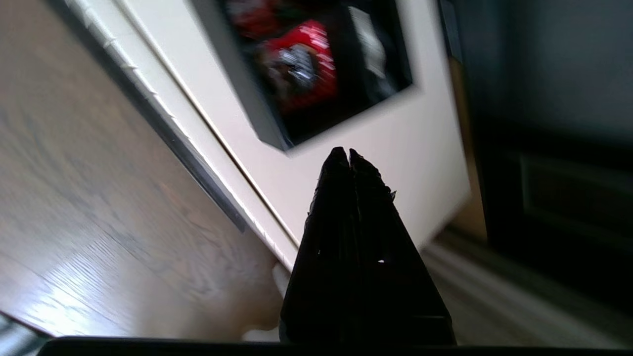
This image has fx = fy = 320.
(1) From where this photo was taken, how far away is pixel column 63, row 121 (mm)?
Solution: About 560 mm
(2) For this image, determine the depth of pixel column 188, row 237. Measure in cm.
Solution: About 74.4 cm
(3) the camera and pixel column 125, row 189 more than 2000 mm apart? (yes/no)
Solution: No
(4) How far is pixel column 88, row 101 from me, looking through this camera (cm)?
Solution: About 57.1 cm
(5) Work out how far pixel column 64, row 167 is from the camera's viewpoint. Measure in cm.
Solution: About 57.8 cm
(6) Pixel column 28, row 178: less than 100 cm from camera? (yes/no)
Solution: Yes
